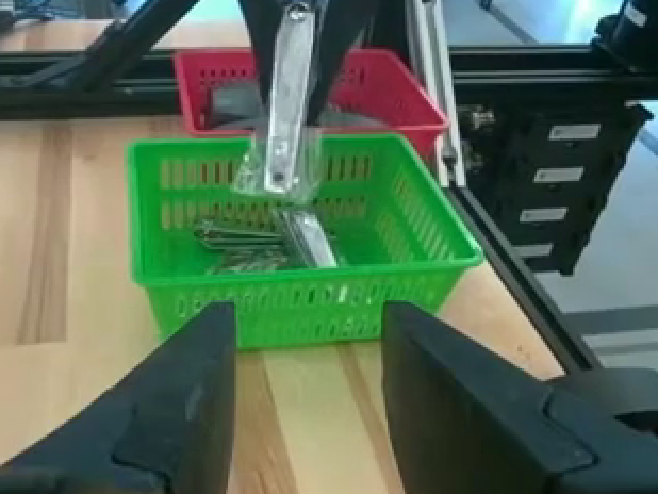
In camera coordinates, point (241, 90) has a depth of 17.5in.
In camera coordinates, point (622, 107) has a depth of 23.3in.
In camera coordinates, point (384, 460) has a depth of 11.4in.
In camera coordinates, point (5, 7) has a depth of 22.4in.
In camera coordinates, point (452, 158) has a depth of 18.3in.
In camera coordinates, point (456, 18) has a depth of 120.6in.
